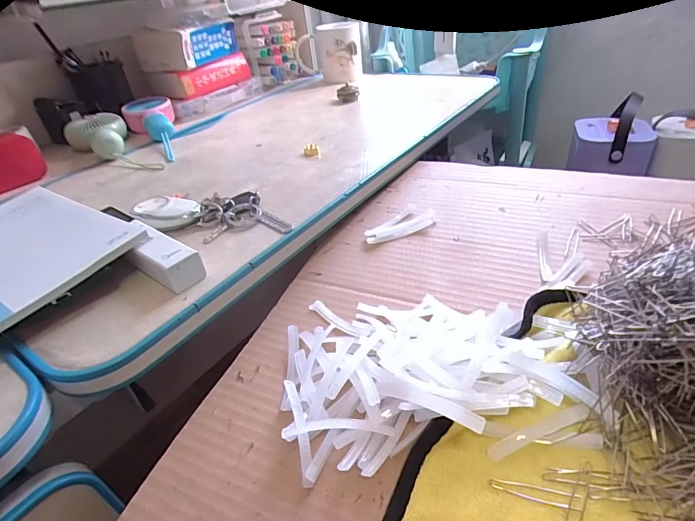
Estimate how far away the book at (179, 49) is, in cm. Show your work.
Edge pixels: (136, 52), (237, 42)
True size: about 18.0 cm
Apparent size = sqrt((237 - 136)^2 + (52 - 42)^2) = 101 px
Focal length: about 420 px
Distance = focal length * true size / apparent size = 420 * 18.0 / 101 = 74.9 cm
